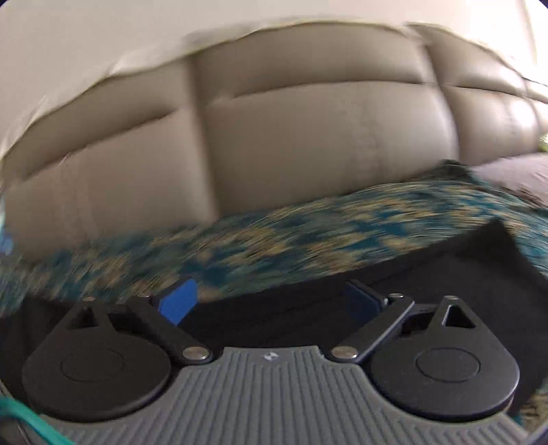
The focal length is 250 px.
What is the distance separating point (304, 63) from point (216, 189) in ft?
1.12

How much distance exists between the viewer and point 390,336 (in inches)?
2.58

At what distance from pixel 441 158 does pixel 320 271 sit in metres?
0.51

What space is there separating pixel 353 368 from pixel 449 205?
37.0cm

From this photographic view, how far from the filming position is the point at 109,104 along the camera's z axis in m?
0.47

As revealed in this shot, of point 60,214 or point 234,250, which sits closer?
point 234,250

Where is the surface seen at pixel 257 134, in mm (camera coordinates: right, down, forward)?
(-29, -161, 487)

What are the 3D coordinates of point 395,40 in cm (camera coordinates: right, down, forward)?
(33.2, -47.0, 51.0)

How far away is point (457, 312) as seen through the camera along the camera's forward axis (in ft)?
0.23

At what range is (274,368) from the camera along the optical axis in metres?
0.05

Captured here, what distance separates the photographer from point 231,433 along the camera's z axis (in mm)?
32

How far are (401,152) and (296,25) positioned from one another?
15.34 inches

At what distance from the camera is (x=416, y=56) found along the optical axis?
0.52 meters

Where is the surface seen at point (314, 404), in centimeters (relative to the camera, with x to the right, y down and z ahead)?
(0.8, 3.7, 4.0)

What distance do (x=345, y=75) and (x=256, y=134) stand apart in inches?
10.06

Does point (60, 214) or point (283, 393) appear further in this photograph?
point (60, 214)

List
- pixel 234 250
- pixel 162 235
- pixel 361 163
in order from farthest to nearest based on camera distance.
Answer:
pixel 361 163
pixel 162 235
pixel 234 250

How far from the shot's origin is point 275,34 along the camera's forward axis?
49.1 cm

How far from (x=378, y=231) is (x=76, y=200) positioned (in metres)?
0.57

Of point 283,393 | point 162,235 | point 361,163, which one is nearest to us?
point 283,393

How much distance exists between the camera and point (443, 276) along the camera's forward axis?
17.6 cm

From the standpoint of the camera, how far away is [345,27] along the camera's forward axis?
19.50 inches

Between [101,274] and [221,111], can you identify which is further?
[221,111]
